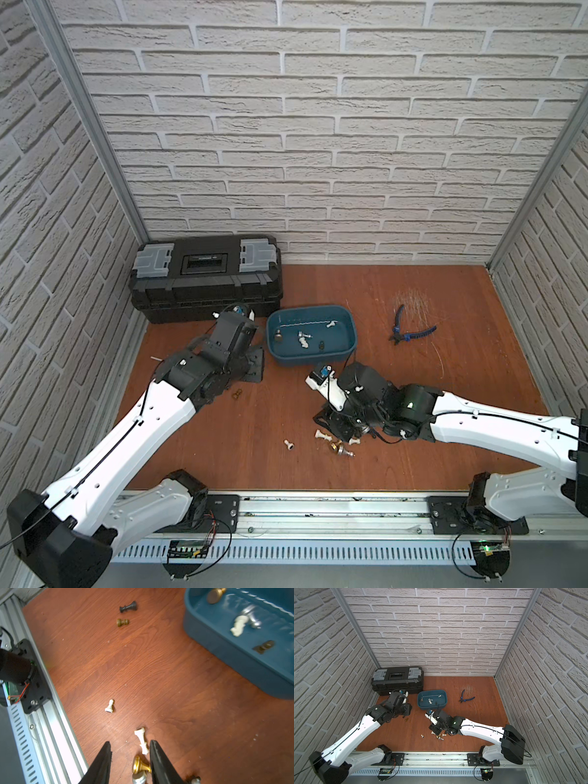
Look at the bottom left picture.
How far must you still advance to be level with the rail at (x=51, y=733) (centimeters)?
Around 10.8 centimeters to go.
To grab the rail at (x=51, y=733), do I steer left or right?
Looks like left.
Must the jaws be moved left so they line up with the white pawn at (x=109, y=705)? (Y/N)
Y.
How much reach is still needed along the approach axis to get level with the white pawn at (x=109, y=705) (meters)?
0.122 meters.
